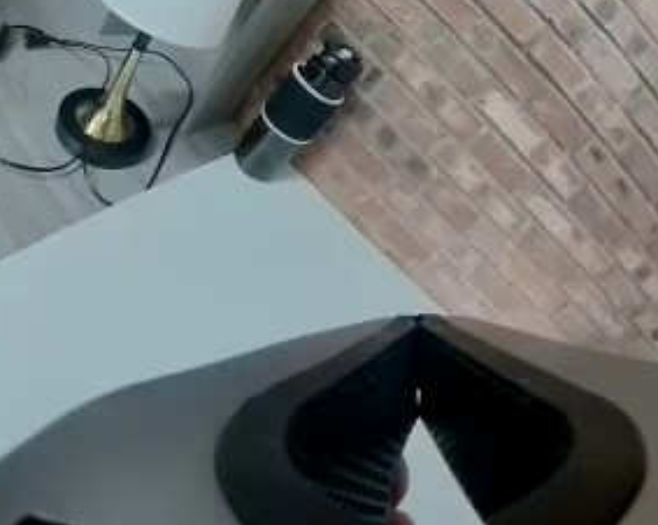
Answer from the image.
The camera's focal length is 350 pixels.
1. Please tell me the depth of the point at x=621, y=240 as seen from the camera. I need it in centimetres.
49.7 cm.
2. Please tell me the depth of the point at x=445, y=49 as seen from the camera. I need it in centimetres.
44.7 cm.
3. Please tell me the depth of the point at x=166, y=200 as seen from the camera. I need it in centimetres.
45.3 cm.
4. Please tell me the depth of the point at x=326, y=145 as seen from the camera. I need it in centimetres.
61.3 cm.
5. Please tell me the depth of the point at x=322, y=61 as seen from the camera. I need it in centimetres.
42.5 cm.
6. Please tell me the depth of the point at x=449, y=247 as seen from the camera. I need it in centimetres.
62.9 cm.
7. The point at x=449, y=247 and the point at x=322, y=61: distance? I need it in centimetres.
39.7 cm.
